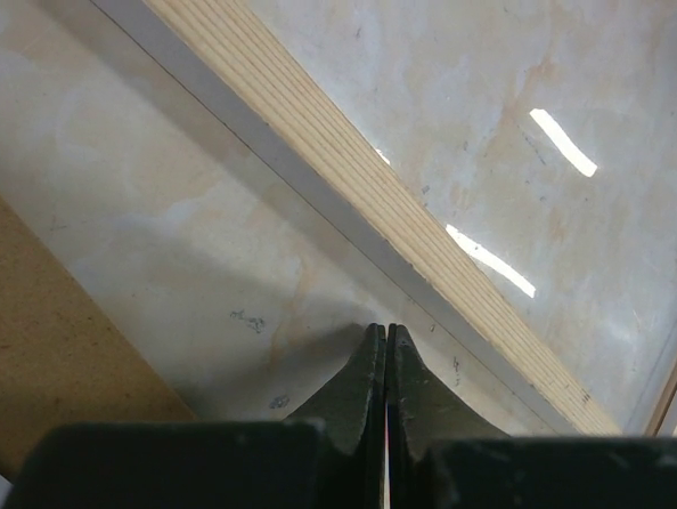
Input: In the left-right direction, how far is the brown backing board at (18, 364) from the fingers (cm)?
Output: left by 7.2 centimeters
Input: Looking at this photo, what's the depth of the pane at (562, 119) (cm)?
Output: 19.2 centimeters
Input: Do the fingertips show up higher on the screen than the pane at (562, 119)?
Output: no
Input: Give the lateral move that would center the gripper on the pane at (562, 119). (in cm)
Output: right by 6.8 centimeters
